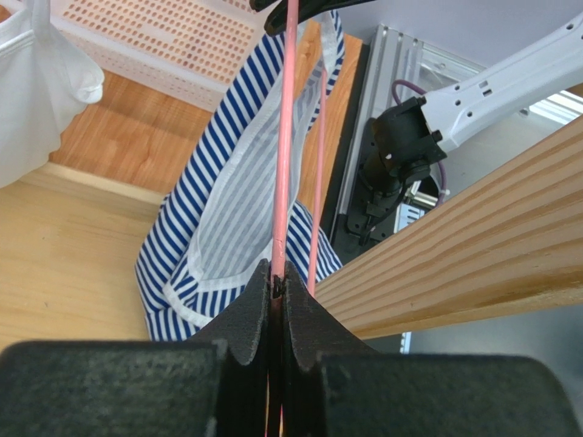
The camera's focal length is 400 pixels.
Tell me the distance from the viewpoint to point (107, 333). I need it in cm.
About 42.7 cm
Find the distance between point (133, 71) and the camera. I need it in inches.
About 19.5 in
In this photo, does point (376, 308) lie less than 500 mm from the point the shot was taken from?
Yes
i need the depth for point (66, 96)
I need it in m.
About 0.274 m
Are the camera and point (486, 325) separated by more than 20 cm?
Yes
